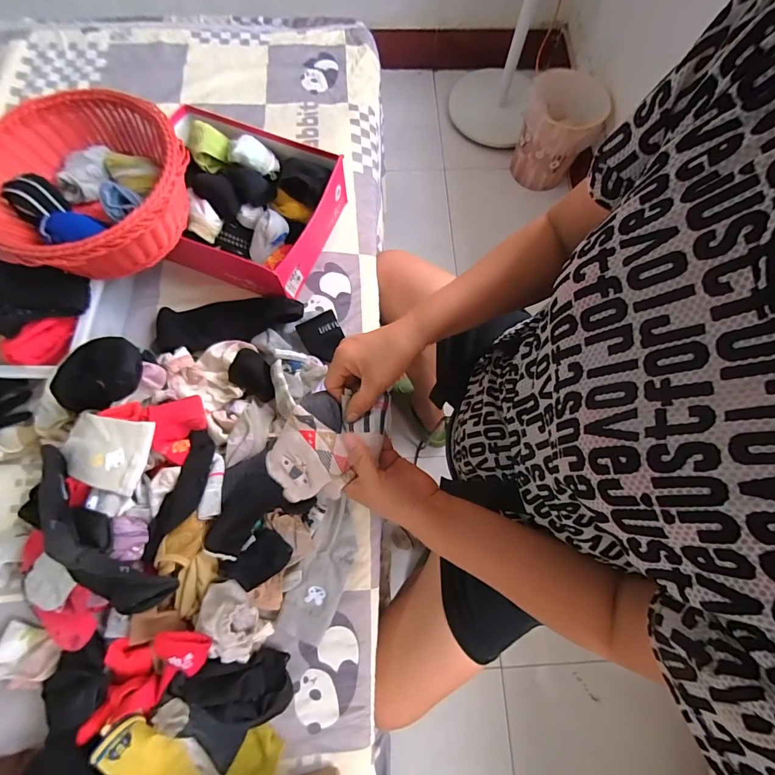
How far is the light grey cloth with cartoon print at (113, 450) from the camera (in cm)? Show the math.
Edges: (63, 443), (147, 464)
True span ~ 11.1 cm
Apparent span = sqrt((147 - 63)**2 + (464 - 443)**2) = 87 px
Focal length ~ 380 px
Depth = focal length * true span / apparent span = 380 * 11.1 / 87 = 48.5 cm
